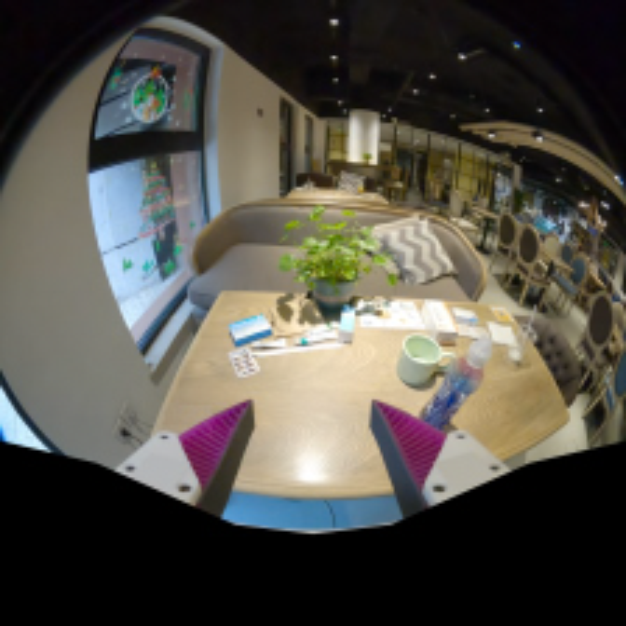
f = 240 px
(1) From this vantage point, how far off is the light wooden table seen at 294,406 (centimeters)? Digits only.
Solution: 48.8
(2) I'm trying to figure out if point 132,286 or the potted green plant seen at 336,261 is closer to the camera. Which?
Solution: potted green plant seen at 336,261
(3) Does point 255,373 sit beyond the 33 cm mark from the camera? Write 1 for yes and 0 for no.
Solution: 1
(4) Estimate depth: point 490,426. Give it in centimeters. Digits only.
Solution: 41.2
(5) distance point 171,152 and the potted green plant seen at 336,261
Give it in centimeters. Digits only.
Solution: 137.0
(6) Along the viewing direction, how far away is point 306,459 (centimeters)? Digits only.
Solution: 38.9
